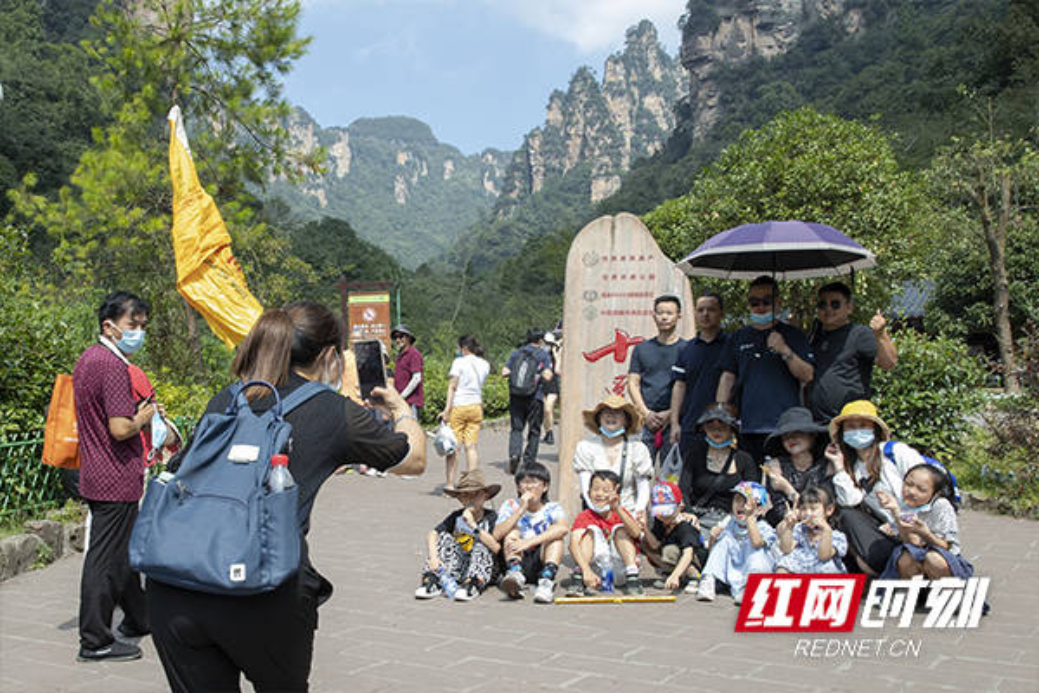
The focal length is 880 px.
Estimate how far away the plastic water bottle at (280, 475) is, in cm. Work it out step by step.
Edge pixels: (281, 453), (281, 492)
True size ≈ 9.3 cm
Size in the image = 492 - 453 = 39 px
Distance = focal length · true size / size in the image = 880 · 9.3 / 39 = 209.8 cm
